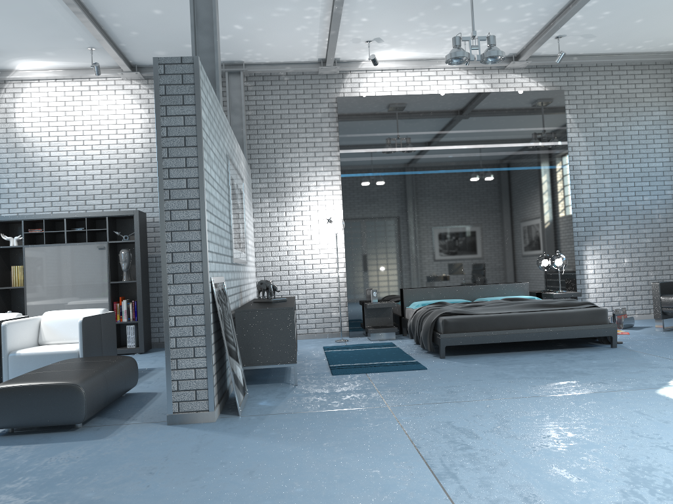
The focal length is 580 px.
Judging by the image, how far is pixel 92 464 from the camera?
124 inches

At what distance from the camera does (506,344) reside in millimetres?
6865

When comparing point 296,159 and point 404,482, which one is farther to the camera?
point 296,159

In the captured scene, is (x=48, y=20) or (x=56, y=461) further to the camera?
(x=48, y=20)

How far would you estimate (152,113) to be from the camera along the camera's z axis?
27.6 ft

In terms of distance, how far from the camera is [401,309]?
8.41 meters

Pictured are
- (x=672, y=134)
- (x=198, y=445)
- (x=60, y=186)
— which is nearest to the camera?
(x=198, y=445)

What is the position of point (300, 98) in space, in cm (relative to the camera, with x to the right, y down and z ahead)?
(-54, -226, 858)

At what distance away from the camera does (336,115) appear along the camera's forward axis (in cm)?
860

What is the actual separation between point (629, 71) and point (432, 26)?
11.9 ft

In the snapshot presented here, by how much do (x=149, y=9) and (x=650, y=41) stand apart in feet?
22.3

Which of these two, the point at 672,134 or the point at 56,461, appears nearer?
the point at 56,461

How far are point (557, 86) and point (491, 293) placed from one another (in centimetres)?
334

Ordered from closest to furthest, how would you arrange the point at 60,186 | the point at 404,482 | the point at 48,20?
the point at 404,482, the point at 48,20, the point at 60,186

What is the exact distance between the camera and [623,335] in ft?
23.4

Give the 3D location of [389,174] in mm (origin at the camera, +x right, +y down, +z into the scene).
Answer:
(769, -1133, 8476)

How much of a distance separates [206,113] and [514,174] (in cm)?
560

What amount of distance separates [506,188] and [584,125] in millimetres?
1631

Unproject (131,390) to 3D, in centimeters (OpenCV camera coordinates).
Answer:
(-183, 124, 519)

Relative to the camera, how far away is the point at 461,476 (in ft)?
8.80

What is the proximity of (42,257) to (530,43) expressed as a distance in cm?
721

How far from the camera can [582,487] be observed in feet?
8.16

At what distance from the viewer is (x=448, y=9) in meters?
6.90
